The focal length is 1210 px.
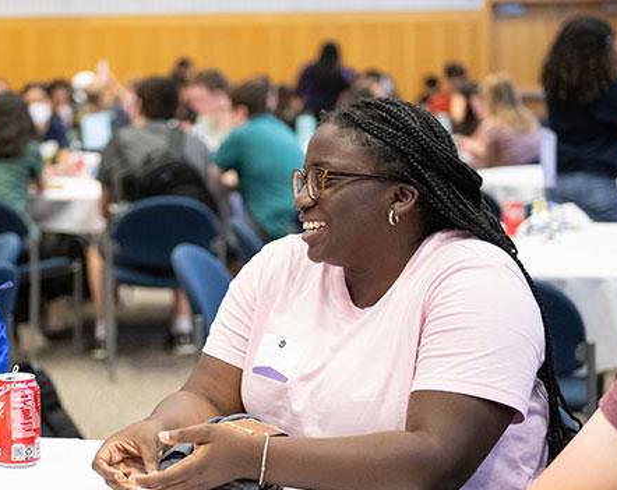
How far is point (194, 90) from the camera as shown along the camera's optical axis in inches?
365

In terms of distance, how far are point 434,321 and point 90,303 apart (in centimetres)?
630

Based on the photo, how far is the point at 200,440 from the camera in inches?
69.7

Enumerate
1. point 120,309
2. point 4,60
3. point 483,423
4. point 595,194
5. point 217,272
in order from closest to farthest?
point 483,423 < point 217,272 < point 595,194 < point 120,309 < point 4,60

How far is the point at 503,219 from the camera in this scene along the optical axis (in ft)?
16.0

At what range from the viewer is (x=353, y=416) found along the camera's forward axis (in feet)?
6.64

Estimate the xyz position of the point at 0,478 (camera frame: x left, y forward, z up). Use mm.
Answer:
(484, 1863, -367)

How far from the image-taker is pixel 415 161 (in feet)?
6.96

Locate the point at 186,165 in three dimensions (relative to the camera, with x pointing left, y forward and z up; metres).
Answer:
(0.65, 6.41, 0.42)

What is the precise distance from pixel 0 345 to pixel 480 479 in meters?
1.02

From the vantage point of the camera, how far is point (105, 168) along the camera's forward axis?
639cm

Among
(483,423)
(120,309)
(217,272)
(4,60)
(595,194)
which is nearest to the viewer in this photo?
(483,423)

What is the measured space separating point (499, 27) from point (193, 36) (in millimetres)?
3858

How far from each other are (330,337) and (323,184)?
0.27 metres

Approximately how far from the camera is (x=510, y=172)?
7394mm

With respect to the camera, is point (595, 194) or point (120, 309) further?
point (120, 309)

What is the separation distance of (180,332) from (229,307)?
4.45 metres

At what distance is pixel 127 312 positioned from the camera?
780 centimetres

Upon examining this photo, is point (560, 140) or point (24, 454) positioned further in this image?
point (560, 140)

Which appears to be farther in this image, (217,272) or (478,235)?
(217,272)

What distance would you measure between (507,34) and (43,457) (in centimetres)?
1414

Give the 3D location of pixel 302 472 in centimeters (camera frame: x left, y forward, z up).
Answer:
(1, 179, -34)

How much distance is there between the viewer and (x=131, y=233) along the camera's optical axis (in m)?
5.83
